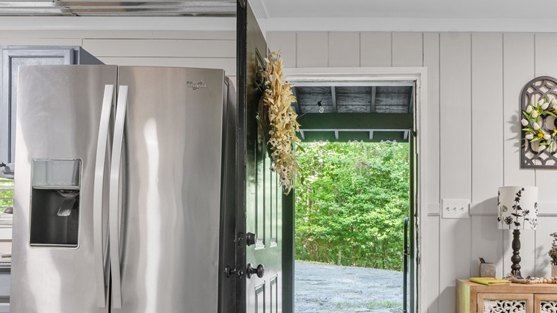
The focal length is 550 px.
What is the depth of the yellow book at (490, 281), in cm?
328.0
